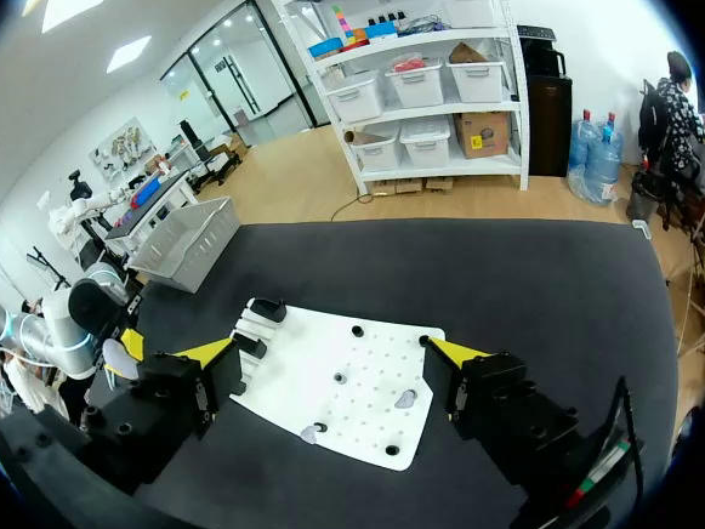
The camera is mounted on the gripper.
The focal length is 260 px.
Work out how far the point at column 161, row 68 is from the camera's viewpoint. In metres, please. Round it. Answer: 2.7 m
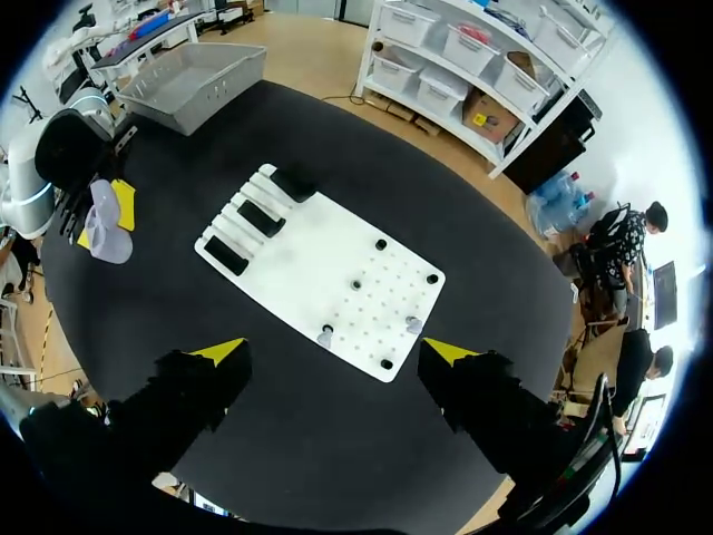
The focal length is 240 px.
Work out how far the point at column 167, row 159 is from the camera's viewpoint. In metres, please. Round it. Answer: 0.3 m
